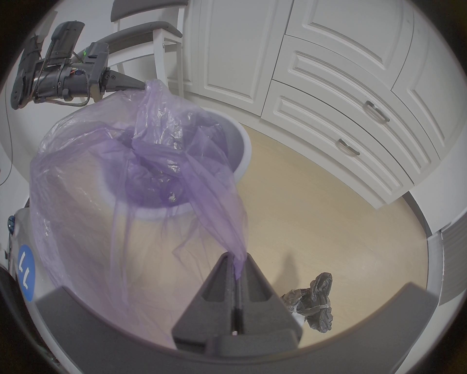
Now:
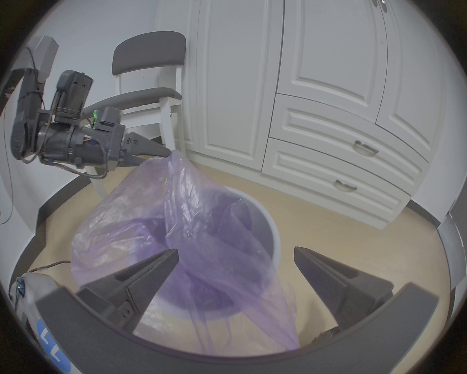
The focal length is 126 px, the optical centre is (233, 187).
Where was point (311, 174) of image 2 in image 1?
[313, 127]
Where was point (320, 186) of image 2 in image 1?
[321, 142]
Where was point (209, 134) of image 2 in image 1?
[209, 74]
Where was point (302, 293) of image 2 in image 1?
[279, 244]
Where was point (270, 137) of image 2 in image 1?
[273, 80]
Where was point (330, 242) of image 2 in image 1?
[320, 202]
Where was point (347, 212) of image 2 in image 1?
[345, 179]
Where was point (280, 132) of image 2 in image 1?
[285, 75]
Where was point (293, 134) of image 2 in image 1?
[299, 79]
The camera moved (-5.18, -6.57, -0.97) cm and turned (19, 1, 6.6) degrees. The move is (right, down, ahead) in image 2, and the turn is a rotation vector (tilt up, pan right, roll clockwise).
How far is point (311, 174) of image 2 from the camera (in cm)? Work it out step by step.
Same point in image 1: (313, 127)
Lens distortion: too large to triangulate
Depth by eye ≈ 51.1 cm
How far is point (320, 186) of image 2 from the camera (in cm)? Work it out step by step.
Same point in image 1: (321, 142)
Lens distortion: too large to triangulate
Depth by eye ≈ 50.9 cm
